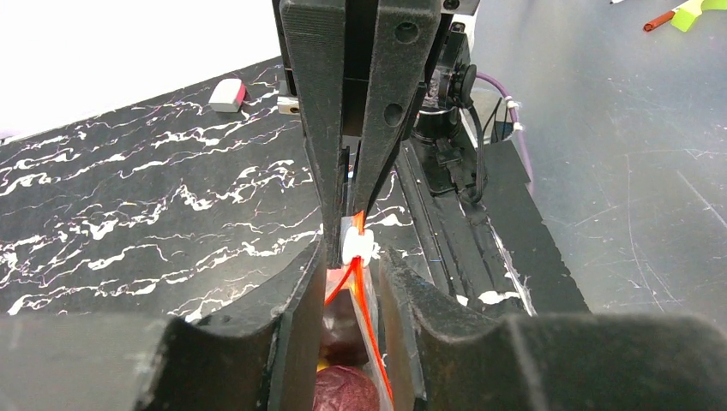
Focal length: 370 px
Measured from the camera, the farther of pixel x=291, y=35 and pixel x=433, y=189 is pixel x=433, y=189.
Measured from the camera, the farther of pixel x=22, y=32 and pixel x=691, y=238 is pixel x=22, y=32.
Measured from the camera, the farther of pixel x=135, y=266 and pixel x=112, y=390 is pixel x=135, y=266.
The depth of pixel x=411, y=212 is 43.7 centimeters.
